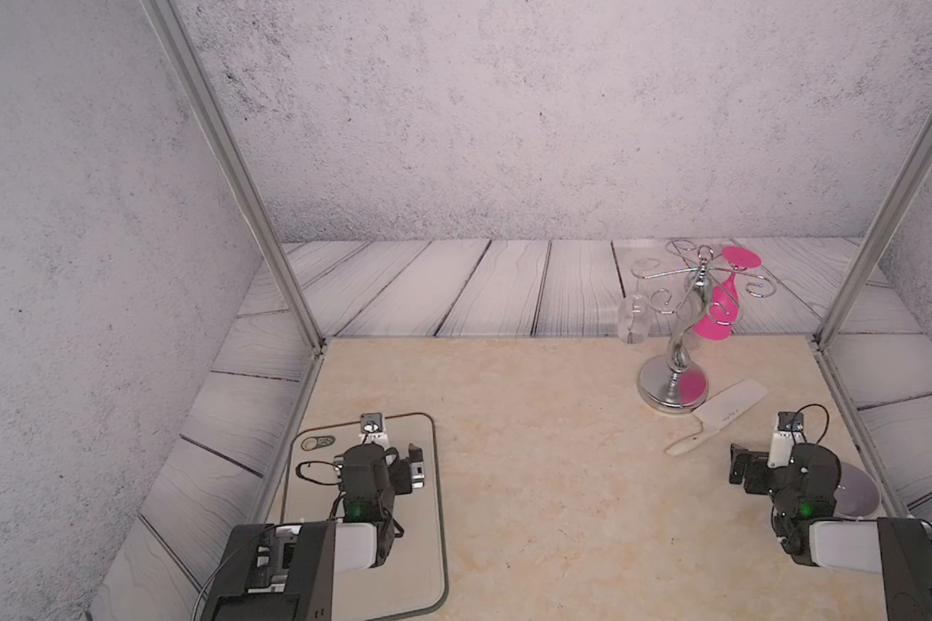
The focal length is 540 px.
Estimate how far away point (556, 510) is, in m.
0.95
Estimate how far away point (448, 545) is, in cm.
92.0
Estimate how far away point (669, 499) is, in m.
0.98
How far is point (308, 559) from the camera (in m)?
0.49
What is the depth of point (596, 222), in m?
1.05
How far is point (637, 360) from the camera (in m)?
1.20
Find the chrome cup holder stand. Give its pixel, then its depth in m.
(674, 384), 1.131 m
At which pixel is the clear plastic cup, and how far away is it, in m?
(633, 317), 1.087 m
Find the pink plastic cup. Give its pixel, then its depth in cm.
(725, 303), 102.6 cm
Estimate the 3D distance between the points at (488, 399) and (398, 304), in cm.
30.5
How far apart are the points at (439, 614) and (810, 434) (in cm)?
77.6
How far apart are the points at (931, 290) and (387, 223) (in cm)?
100.0
